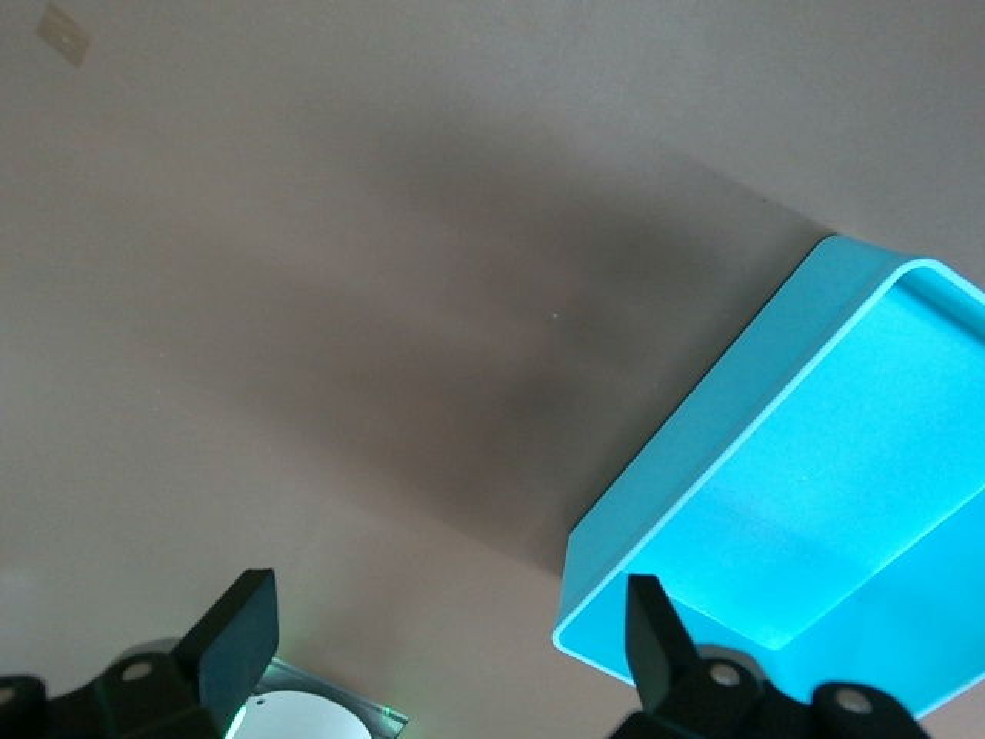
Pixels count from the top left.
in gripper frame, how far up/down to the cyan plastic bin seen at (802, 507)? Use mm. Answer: down: 77 mm
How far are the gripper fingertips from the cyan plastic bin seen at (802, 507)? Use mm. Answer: 380 mm
